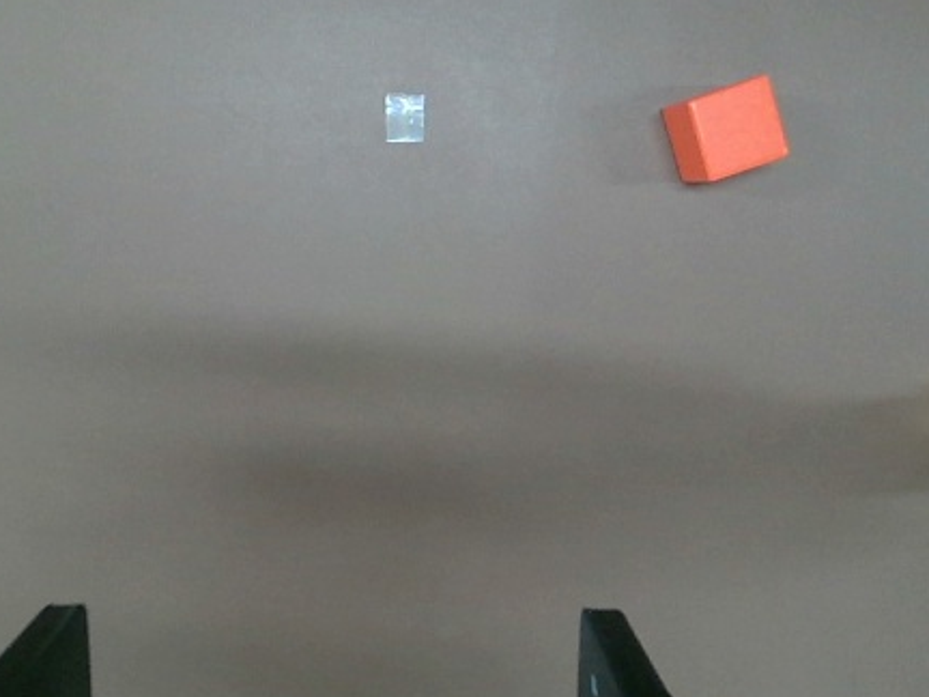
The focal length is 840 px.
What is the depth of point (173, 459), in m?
0.556
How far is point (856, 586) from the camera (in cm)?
57.5
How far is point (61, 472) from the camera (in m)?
0.557
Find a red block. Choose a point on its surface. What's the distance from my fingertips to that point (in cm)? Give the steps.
Where the fingertips would meet: at (337, 627), depth ≈ 16.4 cm
Red block: at (730, 130), depth ≈ 48.5 cm
Forward = object depth − fingertip depth = 48.5 − 16.4 = 32.1 cm
Right of the fingertips ≈ 20.9 cm
Down from the fingertips ≈ -16.9 cm
Distance = √(forward² + right² + down²) = √(32.1² + 20.9² + (-16.9)²) = 41.9 cm
